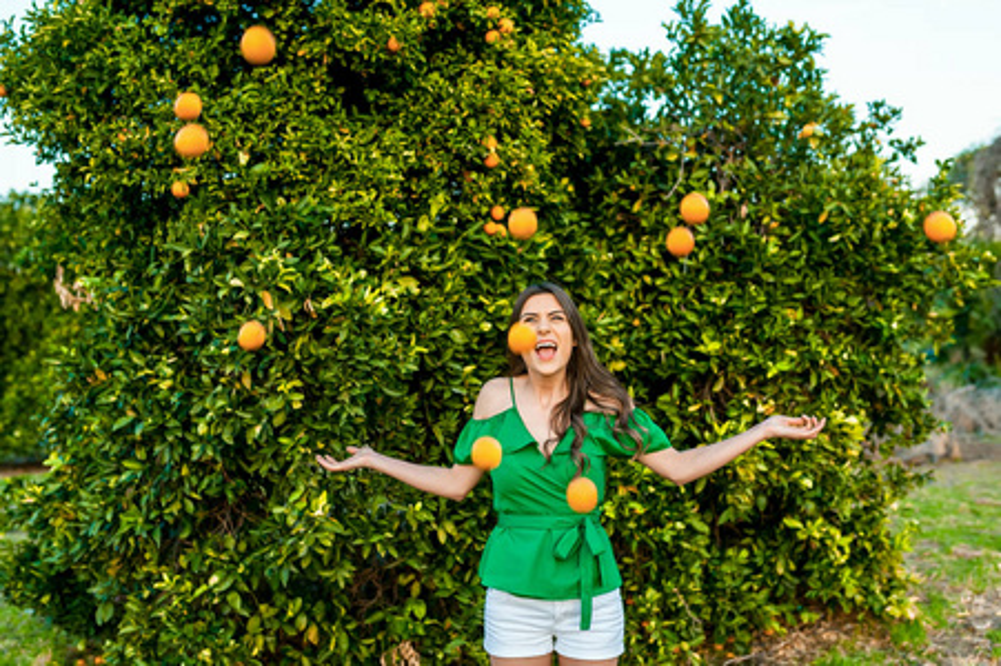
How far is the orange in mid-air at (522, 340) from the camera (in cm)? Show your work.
Edges: (522, 322), (522, 354)
Physical size ≈ 10.0 cm
Size in the image = 354 − 322 = 32 px
Focal length ≈ 770 px
Distance = focal length × physical size / size in the image = 770 × 10.0 / 32 = 240.6 cm
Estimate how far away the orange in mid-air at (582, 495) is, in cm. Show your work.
Edges: (582, 476), (582, 513)
Physical size ≈ 10.6 cm
Size in the image = 513 − 476 = 37 px
Distance = focal length × physical size / size in the image = 770 × 10.6 / 37 = 220.6 cm
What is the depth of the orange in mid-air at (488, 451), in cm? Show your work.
Edges: (486, 436), (486, 471)
Physical size ≈ 10.6 cm
Size in the image = 471 − 436 = 35 px
Distance = focal length × physical size / size in the image = 770 × 10.6 / 35 = 233.2 cm
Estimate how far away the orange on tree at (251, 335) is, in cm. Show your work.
Edges: (251, 320), (251, 350)
Physical size ≈ 10.6 cm
Size in the image = 350 − 320 = 30 px
Distance = focal length × physical size / size in the image = 770 × 10.6 / 30 = 272.1 cm
